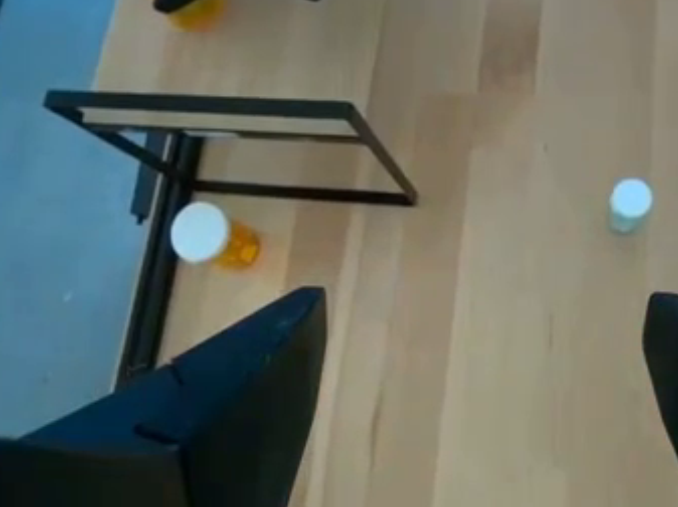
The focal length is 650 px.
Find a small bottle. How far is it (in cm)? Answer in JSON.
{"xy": [216, 240], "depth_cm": 48.1}
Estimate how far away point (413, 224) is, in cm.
52.6
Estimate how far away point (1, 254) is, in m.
1.543
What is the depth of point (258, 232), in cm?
54.9
